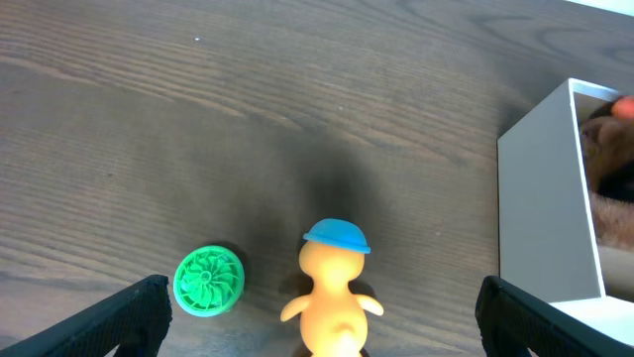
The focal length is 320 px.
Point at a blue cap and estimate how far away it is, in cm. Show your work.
Position in the image: (333, 232)
Edges: (312, 227), (364, 239)
Apparent size = sqrt((364 - 312)^2 + (239 - 227)^2) = 53 px
Real size ≈ 4.2 cm
Distance = focal length * real size / apparent size = 320 * 4.2 / 53 = 25.4 cm
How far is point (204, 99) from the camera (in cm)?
34.1
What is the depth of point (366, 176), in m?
0.33
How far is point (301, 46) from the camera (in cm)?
39.1
